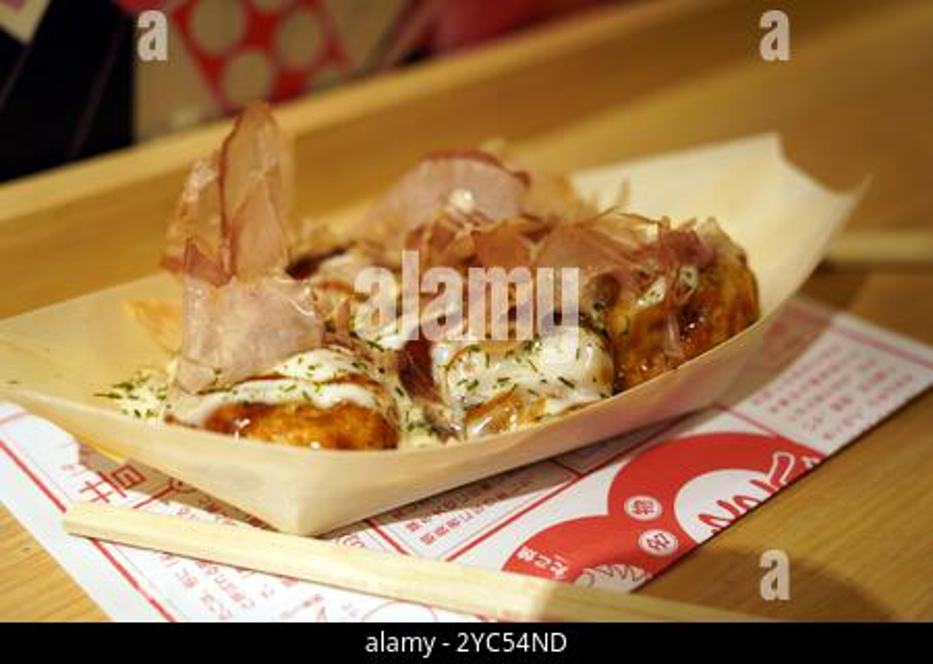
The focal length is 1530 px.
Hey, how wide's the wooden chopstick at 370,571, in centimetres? 1.0
